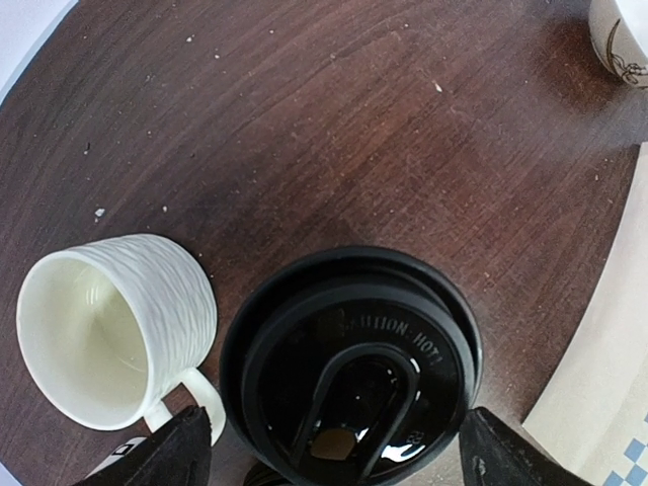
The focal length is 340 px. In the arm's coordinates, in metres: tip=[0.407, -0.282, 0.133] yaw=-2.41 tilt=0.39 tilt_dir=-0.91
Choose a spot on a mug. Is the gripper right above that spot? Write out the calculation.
Mug: pixel (115, 316)
Spot straight below the gripper: (336, 426)
Error right in the picture ≈ -0.150 m
Error up in the picture ≈ 0.003 m
Picture right, in the arm's axes = (cos(yaw), sin(yaw)) = (cos(-2.41), sin(-2.41)) = (-0.744, -0.668)
Picture up, in the arm's axes = (-sin(yaw), cos(yaw)) = (0.668, -0.744)
Move = error right × picture right + error up × picture up = -0.150 × (-0.744, -0.668) + 0.003 × (0.668, -0.744) = (0.114, 0.098) m
New position = tip + move = (0.407, -0.282) + (0.114, 0.098) = (0.521, -0.184) m
Length of the move = √(0.114² + 0.098²) = 0.150 m
Lined up (within 0.02 m)? 0.150 ≥ 0.02, so no
